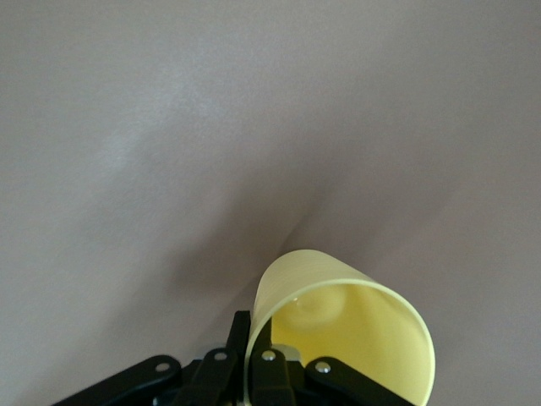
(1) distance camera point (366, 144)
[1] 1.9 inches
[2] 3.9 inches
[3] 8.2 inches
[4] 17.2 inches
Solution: 3
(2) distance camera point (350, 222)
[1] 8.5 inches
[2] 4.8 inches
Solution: 1
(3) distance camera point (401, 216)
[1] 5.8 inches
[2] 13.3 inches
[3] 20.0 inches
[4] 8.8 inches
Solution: 4
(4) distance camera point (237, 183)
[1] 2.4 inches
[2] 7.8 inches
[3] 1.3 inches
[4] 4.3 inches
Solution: 2
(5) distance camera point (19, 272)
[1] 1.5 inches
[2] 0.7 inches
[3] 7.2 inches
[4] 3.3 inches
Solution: 3
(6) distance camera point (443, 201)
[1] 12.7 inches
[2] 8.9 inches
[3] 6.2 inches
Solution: 2
